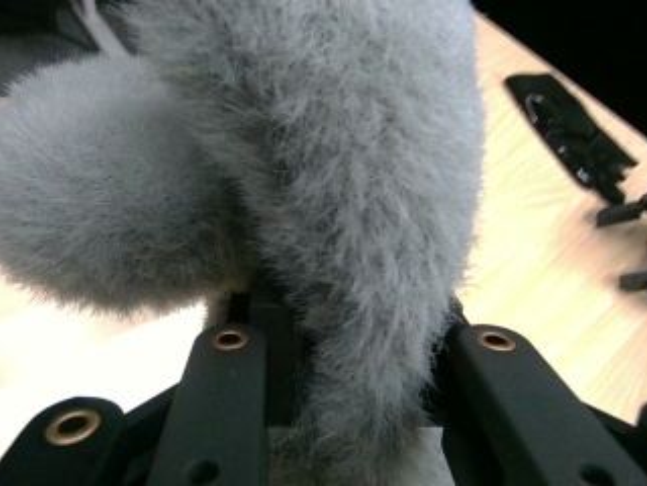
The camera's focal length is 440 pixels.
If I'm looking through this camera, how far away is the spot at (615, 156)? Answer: 0.56 m
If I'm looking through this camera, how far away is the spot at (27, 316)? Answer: 0.29 m
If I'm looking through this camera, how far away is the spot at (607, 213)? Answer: 0.47 m
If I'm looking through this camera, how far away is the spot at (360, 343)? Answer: 0.07 m
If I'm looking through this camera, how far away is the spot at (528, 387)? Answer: 0.06 m
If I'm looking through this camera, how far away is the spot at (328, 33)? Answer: 0.06 m
